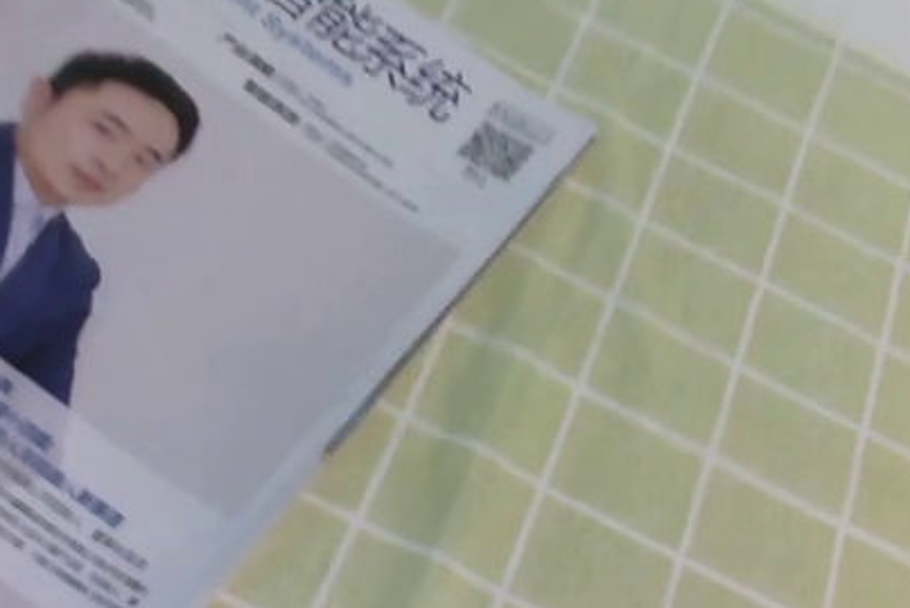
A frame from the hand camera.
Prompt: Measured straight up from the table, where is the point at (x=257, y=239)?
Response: about 0.0 centimetres

